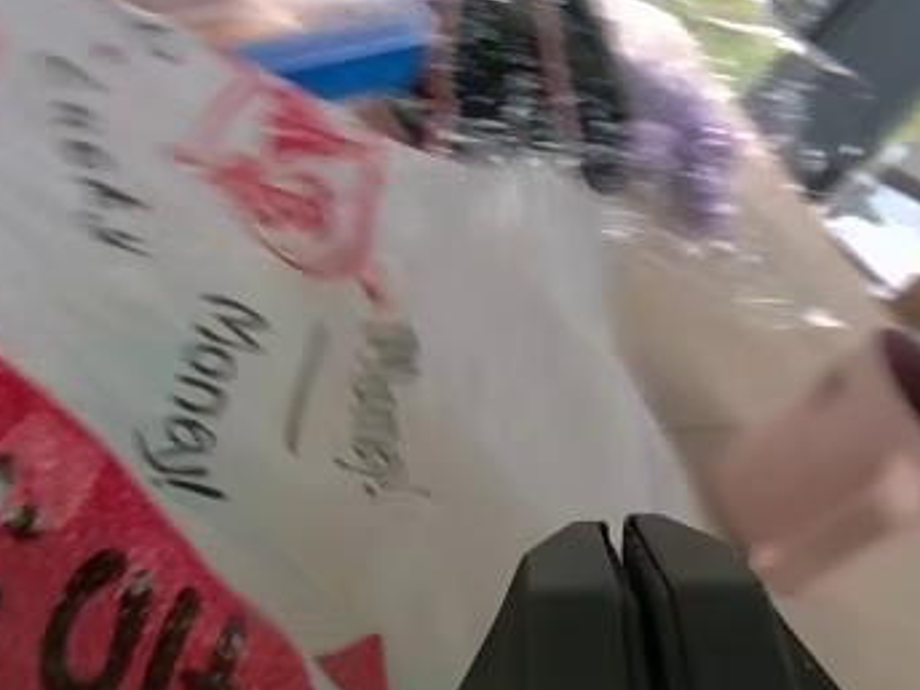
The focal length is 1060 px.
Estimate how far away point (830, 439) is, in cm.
38.8
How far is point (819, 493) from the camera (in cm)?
39.2
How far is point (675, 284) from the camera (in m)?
0.486
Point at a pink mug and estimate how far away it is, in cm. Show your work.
Pixel: (894, 431)
Endpoints: (818, 381), (894, 531)
Size in pixels = √((894 − 818)² + (531 − 381)²) = 168 px
Real size ≈ 6.3 cm
Depth = focal length × real size ÷ size in pixels = 1060 × 6.3 ÷ 168 = 39.8 cm
